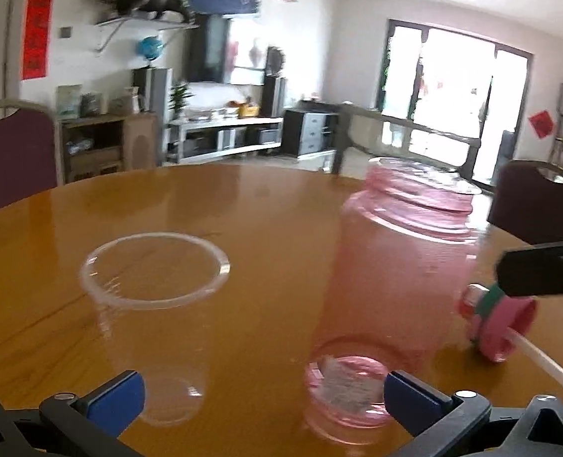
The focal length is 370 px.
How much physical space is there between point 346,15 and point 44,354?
641.6 centimetres

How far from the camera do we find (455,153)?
1198 mm

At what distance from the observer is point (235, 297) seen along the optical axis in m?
0.328

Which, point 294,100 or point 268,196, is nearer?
point 268,196

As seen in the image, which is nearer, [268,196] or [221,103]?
[268,196]

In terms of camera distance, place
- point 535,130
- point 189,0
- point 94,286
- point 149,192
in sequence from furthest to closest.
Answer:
point 535,130, point 189,0, point 149,192, point 94,286

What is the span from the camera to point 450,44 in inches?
189.92

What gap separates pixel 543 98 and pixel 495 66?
872 mm

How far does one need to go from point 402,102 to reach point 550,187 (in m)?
4.756

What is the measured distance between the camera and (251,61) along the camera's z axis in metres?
4.154

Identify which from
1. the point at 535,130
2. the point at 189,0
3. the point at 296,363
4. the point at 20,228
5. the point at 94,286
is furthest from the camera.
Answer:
the point at 535,130

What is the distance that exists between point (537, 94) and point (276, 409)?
612.5cm

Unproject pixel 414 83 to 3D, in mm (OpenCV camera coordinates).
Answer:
(2030, -2274, 5229)

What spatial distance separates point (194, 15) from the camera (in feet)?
10.739

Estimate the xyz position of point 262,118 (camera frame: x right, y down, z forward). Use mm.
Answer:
(-218, -1292, 4271)

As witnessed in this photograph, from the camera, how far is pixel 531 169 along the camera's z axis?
1.127 m

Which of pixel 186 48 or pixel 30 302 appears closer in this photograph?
pixel 30 302

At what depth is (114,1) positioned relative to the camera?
7.985 ft

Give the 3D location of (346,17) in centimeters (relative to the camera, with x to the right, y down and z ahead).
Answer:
(106.2, -348.7, 538.5)

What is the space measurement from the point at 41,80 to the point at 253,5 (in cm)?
263.6

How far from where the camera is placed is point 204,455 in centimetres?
17.6

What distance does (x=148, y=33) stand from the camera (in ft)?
9.758

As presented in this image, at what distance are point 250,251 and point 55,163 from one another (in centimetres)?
98.6
